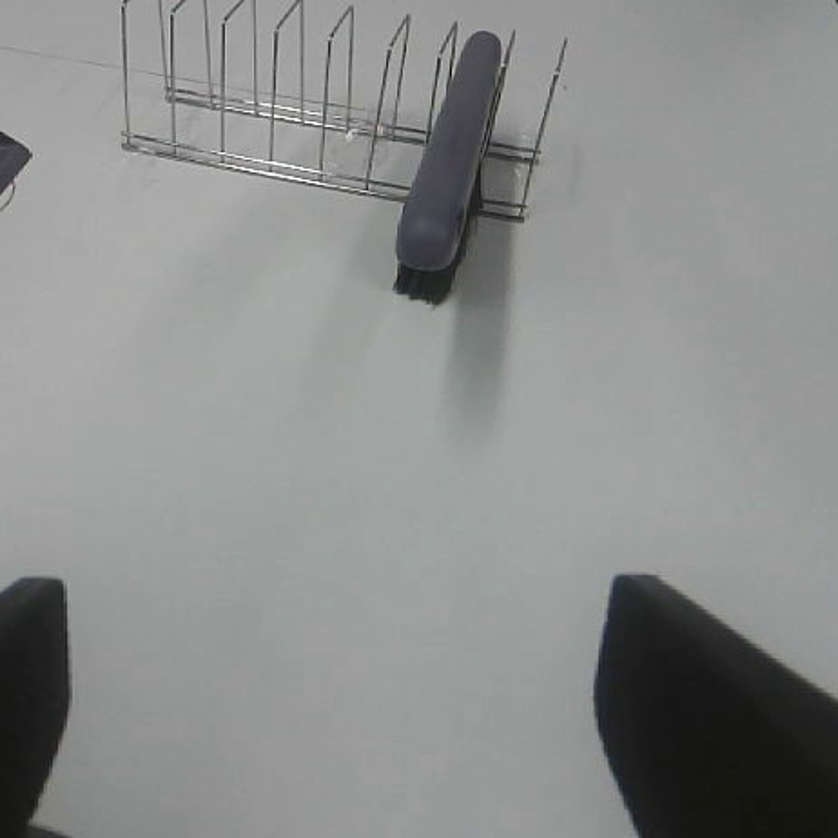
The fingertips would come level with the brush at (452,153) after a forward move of 38.7cm.
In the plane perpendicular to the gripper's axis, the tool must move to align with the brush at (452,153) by 7.0cm right and 2.5cm up.
